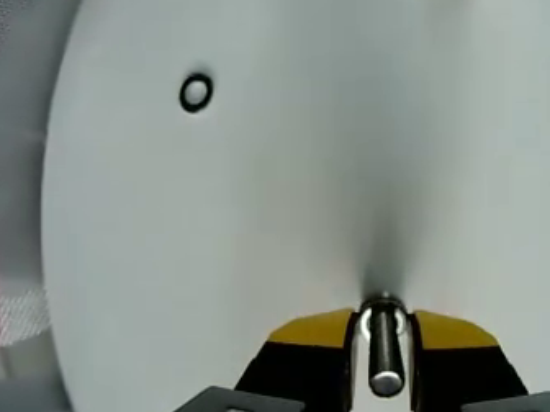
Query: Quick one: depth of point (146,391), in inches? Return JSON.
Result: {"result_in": 6.6}
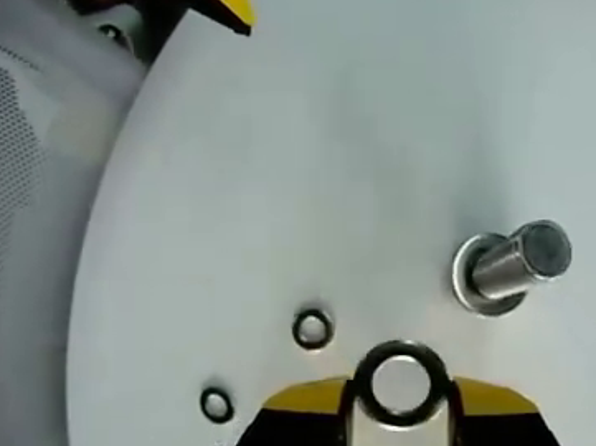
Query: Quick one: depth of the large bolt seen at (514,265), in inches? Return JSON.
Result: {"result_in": 3.4}
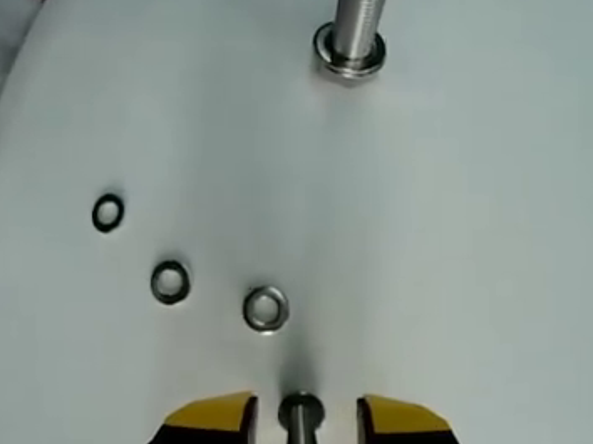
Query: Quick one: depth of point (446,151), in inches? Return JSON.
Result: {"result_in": 6.3}
